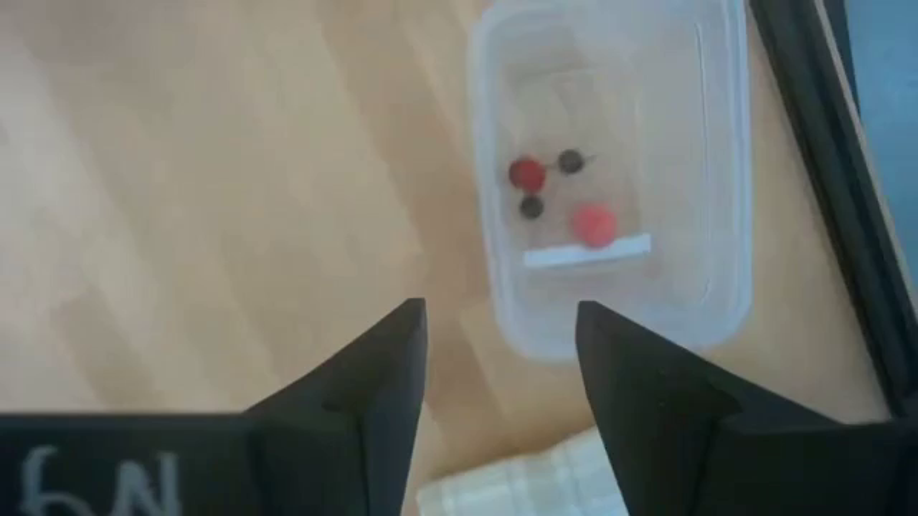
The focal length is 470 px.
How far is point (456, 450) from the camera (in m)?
0.335
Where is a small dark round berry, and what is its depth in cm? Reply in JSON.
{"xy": [531, 207], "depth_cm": 30.1}
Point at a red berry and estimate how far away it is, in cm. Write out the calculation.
Location: (527, 171)
Endpoints: (509, 175), (545, 175)
Apparent span = 545 − 509 = 36 px
Physical span ≈ 2.3 cm
Distance from the camera = focal length × physical span / apparent span = 470 × 2.3 / 36 = 30.0 cm
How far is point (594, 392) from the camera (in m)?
0.095
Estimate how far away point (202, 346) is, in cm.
33.8
